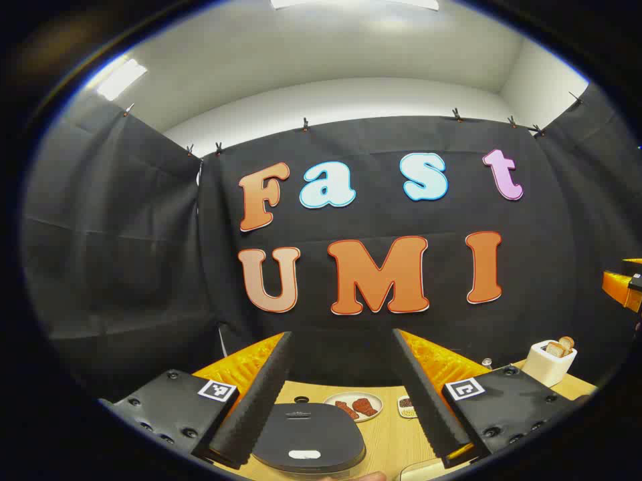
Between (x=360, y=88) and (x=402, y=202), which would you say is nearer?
(x=402, y=202)

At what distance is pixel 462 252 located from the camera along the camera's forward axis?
0.53 meters

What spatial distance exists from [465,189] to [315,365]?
826 millimetres

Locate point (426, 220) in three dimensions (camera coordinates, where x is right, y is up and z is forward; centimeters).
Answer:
(30.6, 6.8, 56.7)

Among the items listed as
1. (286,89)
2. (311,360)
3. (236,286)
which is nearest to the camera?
(311,360)

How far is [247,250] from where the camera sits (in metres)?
0.73

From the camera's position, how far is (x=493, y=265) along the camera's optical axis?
48.6 cm

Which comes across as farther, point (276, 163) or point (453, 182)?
point (276, 163)

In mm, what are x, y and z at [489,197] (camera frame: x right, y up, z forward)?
(528, 158, 510)

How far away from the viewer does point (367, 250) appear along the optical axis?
1.995 feet

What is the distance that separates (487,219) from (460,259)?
175 mm

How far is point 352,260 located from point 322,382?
20.62 inches

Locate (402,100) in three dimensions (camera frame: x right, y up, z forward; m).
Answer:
(0.411, 0.846, 0.836)

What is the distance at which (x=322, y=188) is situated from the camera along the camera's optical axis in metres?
0.68

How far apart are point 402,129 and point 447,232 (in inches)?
17.56

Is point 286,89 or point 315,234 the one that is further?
point 286,89

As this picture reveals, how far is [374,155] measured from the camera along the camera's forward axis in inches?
25.31

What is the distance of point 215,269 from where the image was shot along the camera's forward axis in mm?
778

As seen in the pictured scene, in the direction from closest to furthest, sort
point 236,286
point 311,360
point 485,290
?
point 485,290 < point 311,360 < point 236,286

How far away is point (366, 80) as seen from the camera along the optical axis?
86.1cm

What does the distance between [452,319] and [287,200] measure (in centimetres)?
69.4

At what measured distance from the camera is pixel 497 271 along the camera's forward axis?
18.97 inches

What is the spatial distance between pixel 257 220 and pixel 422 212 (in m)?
0.55
